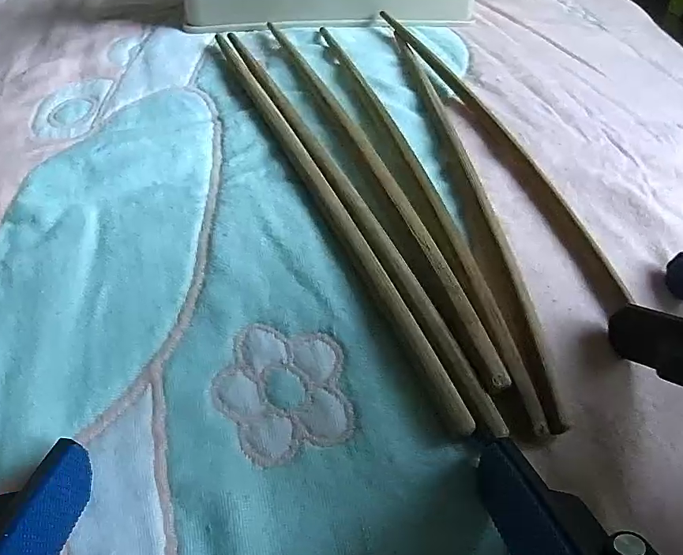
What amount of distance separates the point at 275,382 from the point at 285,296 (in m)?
0.028

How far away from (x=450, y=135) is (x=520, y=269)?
2.66 inches

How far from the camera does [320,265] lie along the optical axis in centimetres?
15.1

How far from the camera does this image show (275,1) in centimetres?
25.5

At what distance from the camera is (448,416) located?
121 millimetres

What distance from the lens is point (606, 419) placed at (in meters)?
0.125

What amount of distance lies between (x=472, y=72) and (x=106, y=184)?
0.194m

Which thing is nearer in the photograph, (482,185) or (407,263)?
(407,263)

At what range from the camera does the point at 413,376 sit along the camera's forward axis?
131 mm

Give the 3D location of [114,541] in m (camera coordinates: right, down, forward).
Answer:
(-0.053, 0.063, 0.095)

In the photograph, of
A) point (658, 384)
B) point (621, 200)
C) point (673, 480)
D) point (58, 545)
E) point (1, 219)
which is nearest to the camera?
point (58, 545)

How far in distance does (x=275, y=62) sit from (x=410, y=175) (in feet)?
0.355

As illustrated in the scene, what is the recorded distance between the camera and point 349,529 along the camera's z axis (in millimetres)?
104

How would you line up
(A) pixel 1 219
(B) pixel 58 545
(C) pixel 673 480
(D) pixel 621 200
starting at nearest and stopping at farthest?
(B) pixel 58 545, (C) pixel 673 480, (A) pixel 1 219, (D) pixel 621 200

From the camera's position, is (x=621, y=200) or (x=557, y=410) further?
(x=621, y=200)

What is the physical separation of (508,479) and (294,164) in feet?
0.429

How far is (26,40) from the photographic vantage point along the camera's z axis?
0.265 metres

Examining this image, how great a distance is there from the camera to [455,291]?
142 millimetres

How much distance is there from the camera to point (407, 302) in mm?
142

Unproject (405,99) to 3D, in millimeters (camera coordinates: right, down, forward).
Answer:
(31, -83, 216)

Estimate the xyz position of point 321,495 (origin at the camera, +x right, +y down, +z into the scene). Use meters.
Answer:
(-0.004, 0.052, 0.109)

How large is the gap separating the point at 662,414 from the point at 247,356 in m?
0.132

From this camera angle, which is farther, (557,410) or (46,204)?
(46,204)
